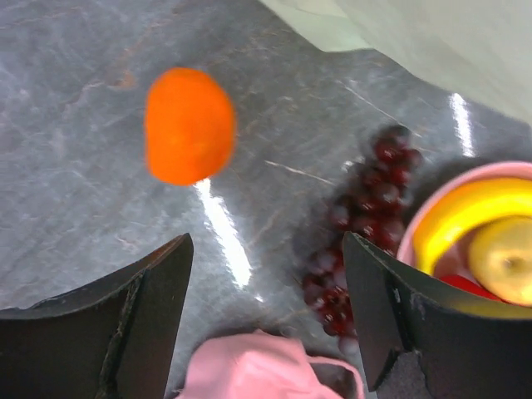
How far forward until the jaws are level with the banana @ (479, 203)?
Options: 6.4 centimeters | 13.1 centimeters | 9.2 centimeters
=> 9.2 centimeters
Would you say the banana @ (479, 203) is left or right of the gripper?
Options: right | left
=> right
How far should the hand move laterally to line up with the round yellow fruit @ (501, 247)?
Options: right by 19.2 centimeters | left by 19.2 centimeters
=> right by 19.2 centimeters
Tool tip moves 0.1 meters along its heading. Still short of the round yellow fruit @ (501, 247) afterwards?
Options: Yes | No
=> No
